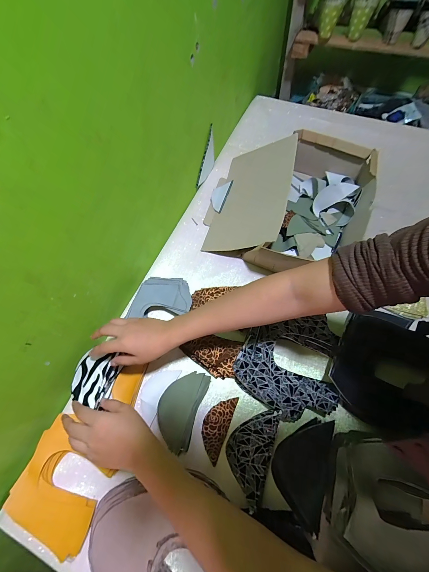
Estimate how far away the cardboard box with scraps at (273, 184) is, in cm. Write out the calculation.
Opposite edges: (206, 212), (371, 211)
Actual span ≈ 38.2 cm
Span in the image = sqrt((371 - 206)^2 + (212 - 211)^2) = 165 px
Focal length ≈ 250 px
Depth = focal length * actual span / span in the image = 250 * 38.2 / 165 = 57.9 cm
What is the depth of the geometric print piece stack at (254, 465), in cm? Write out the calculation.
Opposite edges: (271, 409), (249, 509)
Actual span ≈ 17.2 cm
Span in the image = sqrt((271 - 249)^2 + (509 - 409)^2) = 102 px
Depth = focal length * actual span / span in the image = 250 * 17.2 / 102 = 42.2 cm
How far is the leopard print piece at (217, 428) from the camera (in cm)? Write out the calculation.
Opposite edges: (235, 397), (213, 466)
Actual span ≈ 13.0 cm
Span in the image = sqrt((235 - 213)^2 + (466 - 397)^2) = 72 px
Depth = focal length * actual span / span in the image = 250 * 13.0 / 72 = 45.1 cm
